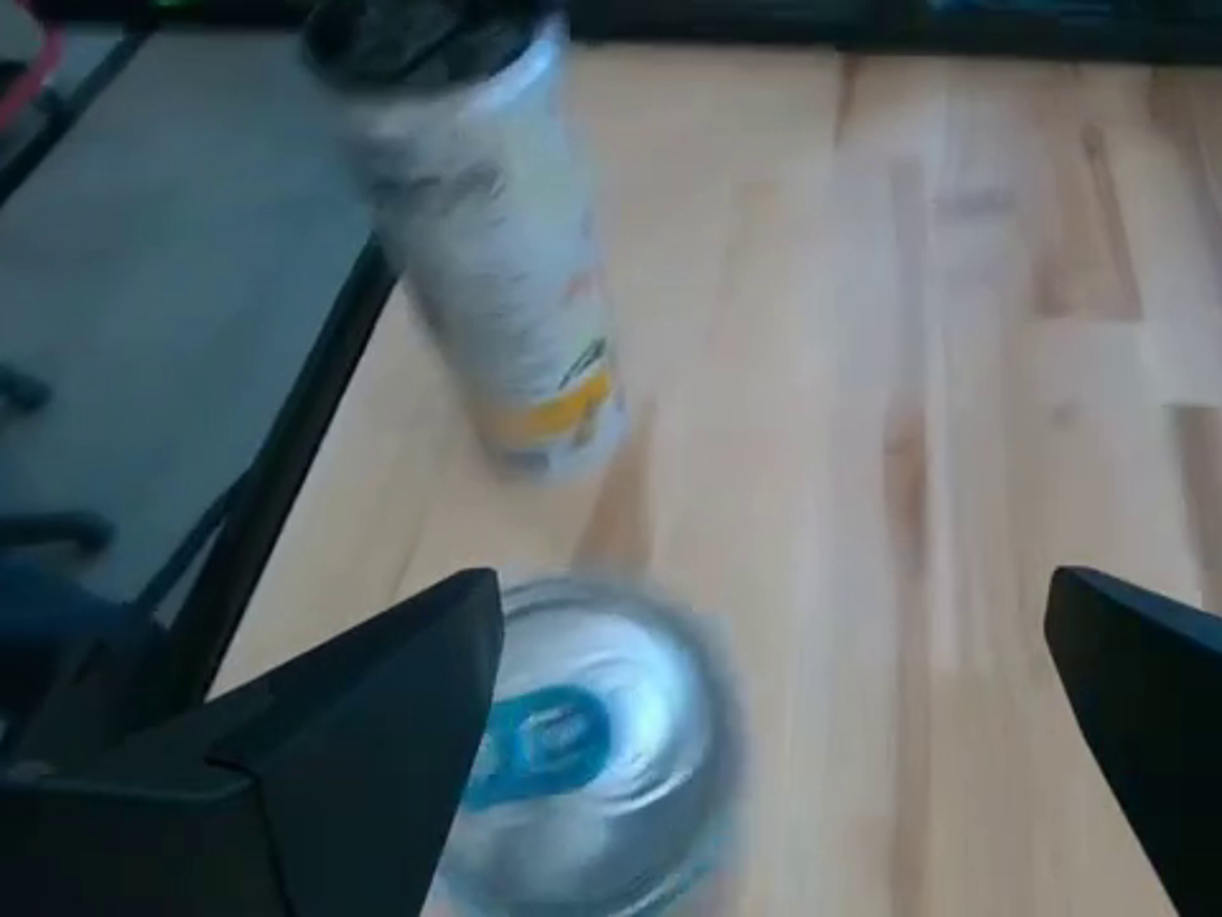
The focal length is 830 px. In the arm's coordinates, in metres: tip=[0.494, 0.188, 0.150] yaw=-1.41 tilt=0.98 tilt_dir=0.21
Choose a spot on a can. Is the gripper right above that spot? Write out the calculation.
Can: pixel (441, 72)
Where the gripper would land: (785, 837)
Offset right in the image ≈ -0.069 m
Offset up in the image ≈ 0.126 m
Image right, in the arm's axes = (cos(yaw), sin(yaw)) = (cos(-1.41), sin(-1.41)) = (0.160, -0.987)
Image up, in the arm's axes = (-sin(yaw), cos(yaw)) = (0.987, 0.160)
Move = offset right × image right + offset up × image up = -0.069 × (0.160, -0.987) + 0.126 × (0.987, 0.160) = (0.113, 0.088) m
New position = tip + move = (0.494, 0.188) + (0.113, 0.088) = (0.607, 0.276) m
Distance to move = √(0.113² + 0.088²) = 0.143 m
Lined up (within 0.02 m)? 0.143 ≥ 0.02, so no
